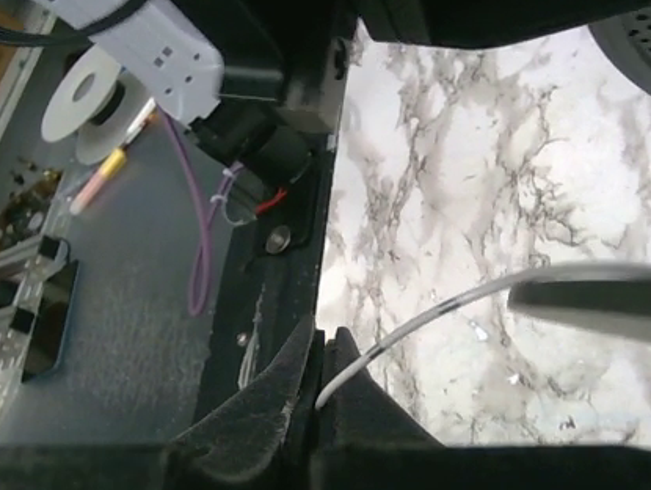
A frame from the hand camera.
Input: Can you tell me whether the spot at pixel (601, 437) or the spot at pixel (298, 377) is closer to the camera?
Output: spot at pixel (298, 377)
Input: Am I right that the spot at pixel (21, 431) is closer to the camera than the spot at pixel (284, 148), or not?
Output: No.
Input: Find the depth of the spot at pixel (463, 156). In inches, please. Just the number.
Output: 20.1
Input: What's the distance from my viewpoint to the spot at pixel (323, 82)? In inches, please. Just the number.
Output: 3.4
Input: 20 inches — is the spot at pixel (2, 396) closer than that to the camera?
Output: No.
